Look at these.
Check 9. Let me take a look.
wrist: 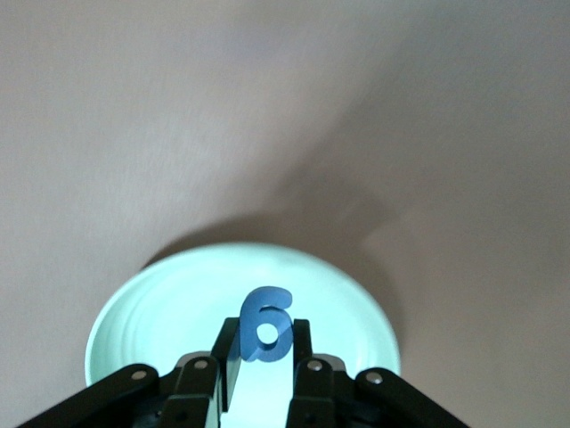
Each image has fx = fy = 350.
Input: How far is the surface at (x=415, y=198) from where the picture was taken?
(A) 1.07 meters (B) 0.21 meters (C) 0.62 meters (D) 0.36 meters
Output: B
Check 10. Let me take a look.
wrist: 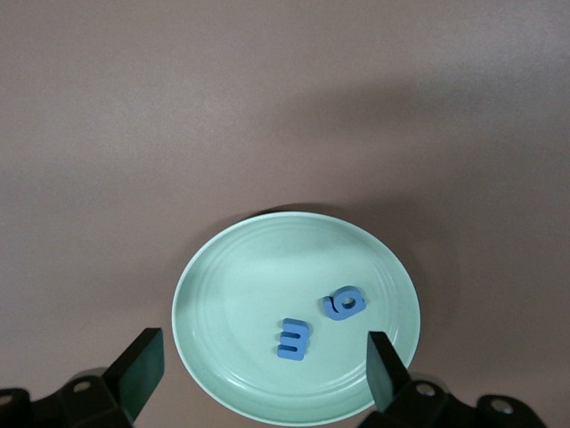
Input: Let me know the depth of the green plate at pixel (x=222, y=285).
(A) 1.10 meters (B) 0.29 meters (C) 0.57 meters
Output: B
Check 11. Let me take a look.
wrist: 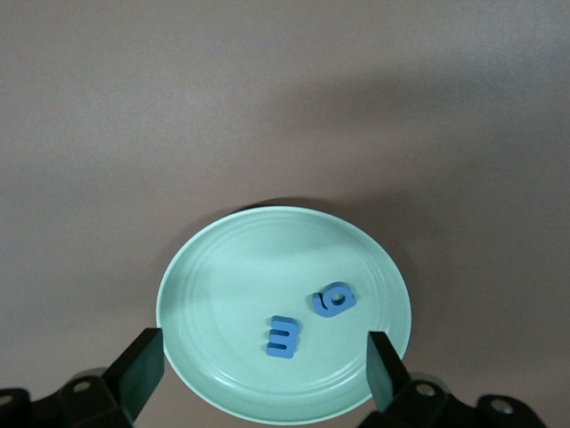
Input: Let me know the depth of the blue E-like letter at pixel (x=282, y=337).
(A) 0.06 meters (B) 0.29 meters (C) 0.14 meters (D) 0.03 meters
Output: B
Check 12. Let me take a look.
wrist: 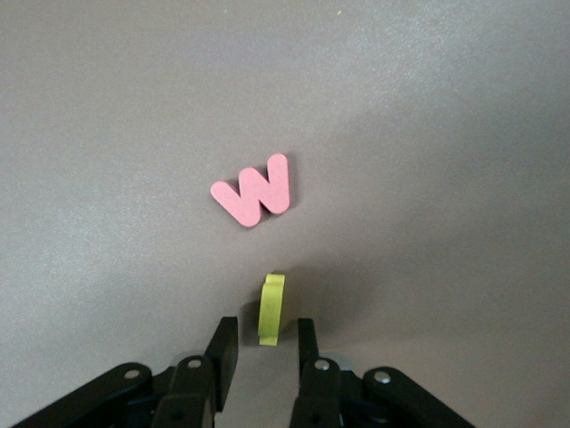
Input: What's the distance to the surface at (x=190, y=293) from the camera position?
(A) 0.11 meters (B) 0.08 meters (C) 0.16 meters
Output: C
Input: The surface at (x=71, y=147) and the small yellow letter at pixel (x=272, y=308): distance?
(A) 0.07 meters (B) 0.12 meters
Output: B
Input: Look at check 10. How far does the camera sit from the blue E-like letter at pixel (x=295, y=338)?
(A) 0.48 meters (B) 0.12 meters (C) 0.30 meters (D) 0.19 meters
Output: C
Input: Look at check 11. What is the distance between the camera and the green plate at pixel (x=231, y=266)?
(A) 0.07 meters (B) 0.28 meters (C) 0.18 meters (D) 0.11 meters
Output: B
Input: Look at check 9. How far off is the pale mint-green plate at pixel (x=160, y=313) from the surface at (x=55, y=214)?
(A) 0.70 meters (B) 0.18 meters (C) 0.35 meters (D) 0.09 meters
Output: D
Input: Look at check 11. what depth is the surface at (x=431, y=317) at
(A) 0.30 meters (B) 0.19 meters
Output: A
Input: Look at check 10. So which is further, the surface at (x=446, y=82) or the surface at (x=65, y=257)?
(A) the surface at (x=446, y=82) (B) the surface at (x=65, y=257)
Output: B
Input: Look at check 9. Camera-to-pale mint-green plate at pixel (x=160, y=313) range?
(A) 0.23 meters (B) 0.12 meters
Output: A
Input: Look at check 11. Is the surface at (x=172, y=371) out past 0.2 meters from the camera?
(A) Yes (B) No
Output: A
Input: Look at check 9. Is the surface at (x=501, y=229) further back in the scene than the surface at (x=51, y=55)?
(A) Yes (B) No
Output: A
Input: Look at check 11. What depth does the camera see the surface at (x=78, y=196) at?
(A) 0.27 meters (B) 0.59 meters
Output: A
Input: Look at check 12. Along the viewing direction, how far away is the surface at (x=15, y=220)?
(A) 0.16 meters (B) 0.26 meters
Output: A
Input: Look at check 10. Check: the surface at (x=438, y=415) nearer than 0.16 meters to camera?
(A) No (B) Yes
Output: B
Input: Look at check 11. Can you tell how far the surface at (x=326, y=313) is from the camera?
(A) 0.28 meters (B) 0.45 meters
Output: A
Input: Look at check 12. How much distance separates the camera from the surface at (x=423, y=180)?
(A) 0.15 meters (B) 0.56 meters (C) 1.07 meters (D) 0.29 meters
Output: A
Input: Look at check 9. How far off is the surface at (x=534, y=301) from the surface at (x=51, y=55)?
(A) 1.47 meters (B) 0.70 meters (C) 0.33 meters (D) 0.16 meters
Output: C
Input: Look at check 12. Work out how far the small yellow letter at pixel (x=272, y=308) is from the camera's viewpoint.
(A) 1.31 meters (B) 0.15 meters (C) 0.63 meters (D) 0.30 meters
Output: B
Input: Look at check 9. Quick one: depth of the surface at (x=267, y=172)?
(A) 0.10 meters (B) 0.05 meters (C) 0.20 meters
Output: C
